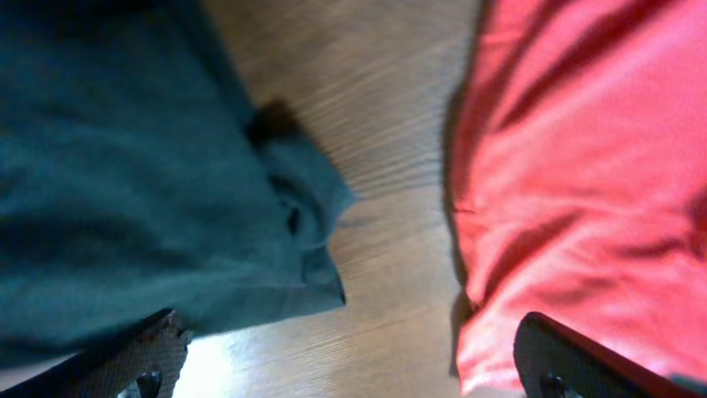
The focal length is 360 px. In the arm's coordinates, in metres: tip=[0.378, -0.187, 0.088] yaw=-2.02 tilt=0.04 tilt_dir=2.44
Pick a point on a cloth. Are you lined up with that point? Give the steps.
Cloth: at (166, 213)
Where the gripper would land: (353, 180)
Error right in the image ≈ -0.093 m
Error up in the image ≈ -0.014 m
Image right, in the arm's axes = (cos(yaw), sin(yaw)) = (cos(-2.02), sin(-2.02)) = (-0.434, -0.901)
Image up, in the arm's axes = (-sin(yaw), cos(yaw)) = (0.901, -0.434)
Move = error right × image right + error up × image up = -0.093 × (-0.434, -0.901) + (-0.014) × (0.901, -0.434) = (0.028, 0.090) m
Goal = tip + move = (0.378, -0.187) + (0.028, 0.090) = (0.406, -0.097) m
Length of the move = √(0.028² + 0.090²) = 0.094 m
Lined up (within 0.02 m)? 0.094 ≥ 0.02, so no
